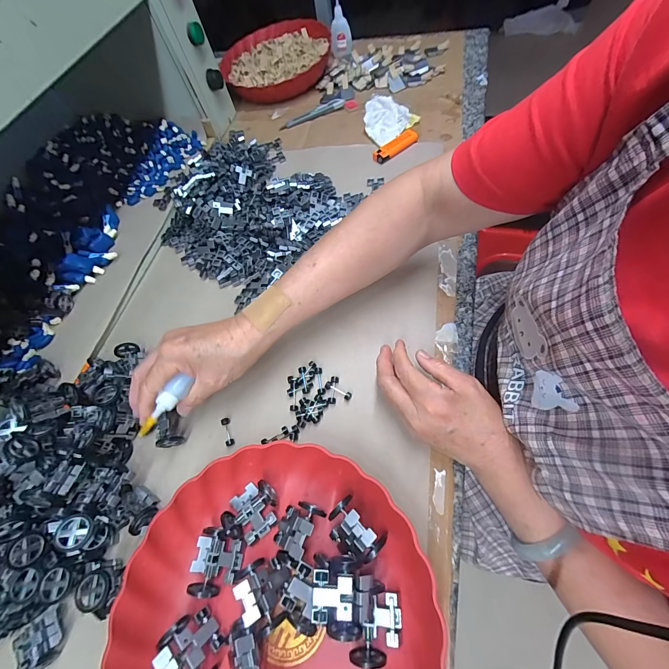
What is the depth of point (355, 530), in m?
0.251
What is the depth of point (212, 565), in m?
0.269
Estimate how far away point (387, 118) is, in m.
0.538
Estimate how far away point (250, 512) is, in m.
0.287
